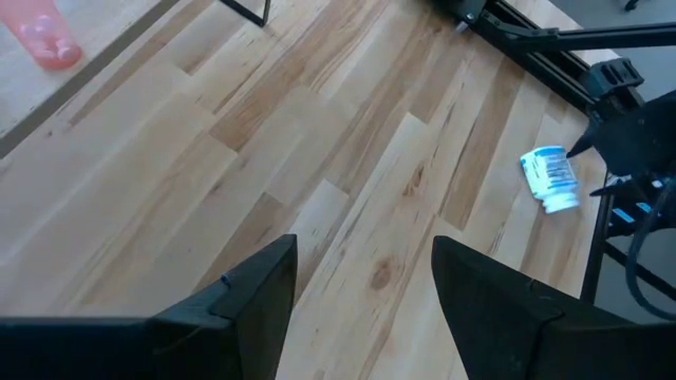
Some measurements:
which way to nudge the arm for the pink bottle at 32,17, left or right
left
How far away from the viewer does the pink bottle at 32,17 sit?
roughly 18.8 cm
Looking through the wrist camera, do I go up or down to face the pink bottle at 32,17 head-on?
up
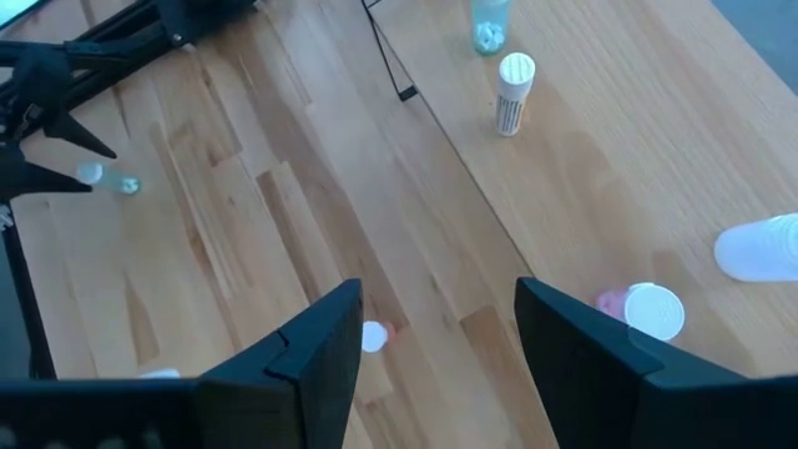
which way to nudge the arm for the white bottle cap at 375,332, left or right
left
How far away from the viewer does the white bottle cap at 375,332 sit?
roughly 35.6 cm
Looking through the wrist camera, do I go up or down to face the white bottle cap at 375,332 head-on?
down
